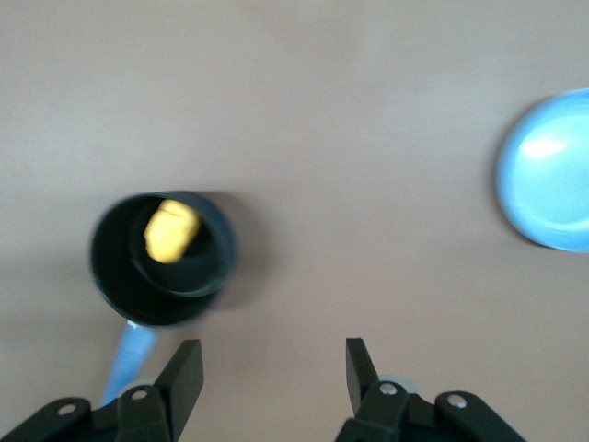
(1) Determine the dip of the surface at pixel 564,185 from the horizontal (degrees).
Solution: 1°
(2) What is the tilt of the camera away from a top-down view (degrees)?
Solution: 11°
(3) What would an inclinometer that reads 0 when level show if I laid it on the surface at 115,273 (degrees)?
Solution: 85°
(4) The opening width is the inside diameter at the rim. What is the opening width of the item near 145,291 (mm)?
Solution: 155 mm
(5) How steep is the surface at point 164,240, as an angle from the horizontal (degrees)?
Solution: 18°
